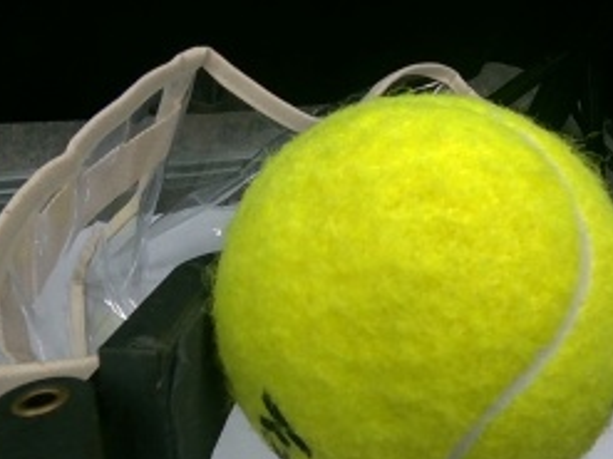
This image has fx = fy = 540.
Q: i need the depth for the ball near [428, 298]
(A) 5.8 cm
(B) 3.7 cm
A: A
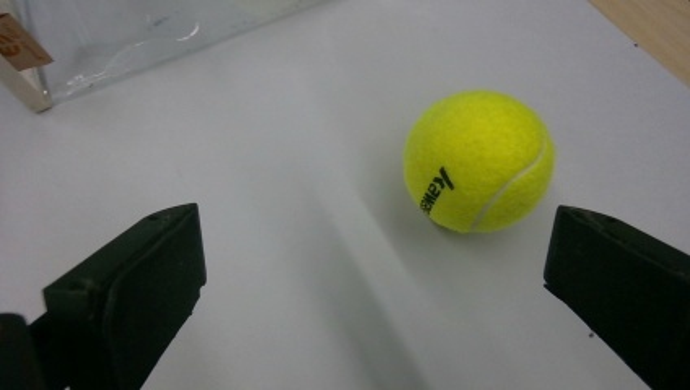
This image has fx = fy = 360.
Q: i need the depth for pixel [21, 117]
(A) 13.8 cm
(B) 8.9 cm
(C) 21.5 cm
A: C
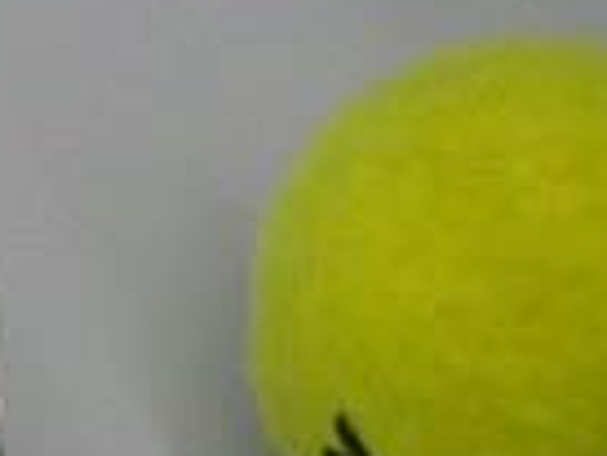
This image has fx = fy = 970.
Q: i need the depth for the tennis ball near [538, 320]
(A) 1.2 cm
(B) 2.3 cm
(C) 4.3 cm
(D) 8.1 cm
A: D
